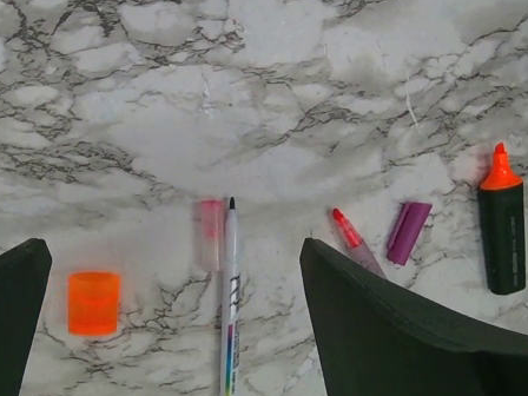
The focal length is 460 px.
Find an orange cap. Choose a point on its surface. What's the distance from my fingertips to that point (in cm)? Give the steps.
Where the fingertips would meet: pixel (175, 249), depth ≈ 14.9 cm
Orange cap: pixel (94, 302), depth ≈ 24.3 cm
Ahead = object depth − fingertip depth = 24.3 − 14.9 = 9.4 cm
Right of the fingertips ≈ -4.6 cm
Down from the fingertips ≈ 4.0 cm
Straight-line distance = √(ahead² + right² + down²) = √(9.4² + (-4.6)² + 4.0²) = 11.2 cm
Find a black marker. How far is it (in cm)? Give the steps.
Position in the image: (502, 232)
Opposite edges: (499, 143), (504, 295)
Span in the image = √((504 − 499)² + (295 − 143)²) = 152 px
Actual span ≈ 10.0 cm
Depth = focal length × actual span ÷ span in the image = 460 × 10.0 ÷ 152 = 30.3 cm
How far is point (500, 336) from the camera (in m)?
0.073
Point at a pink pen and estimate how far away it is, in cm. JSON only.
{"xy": [351, 235], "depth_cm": 27.7}
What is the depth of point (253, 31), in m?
0.258
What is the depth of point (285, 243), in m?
0.276
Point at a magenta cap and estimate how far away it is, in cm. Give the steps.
Position in the image: (408, 232)
Opposite edges: (391, 262), (418, 202)
Span in the image = √((418 − 391)² + (262 − 202)²) = 66 px
Actual span ≈ 4.1 cm
Depth = focal length × actual span ÷ span in the image = 460 × 4.1 ÷ 66 = 28.6 cm
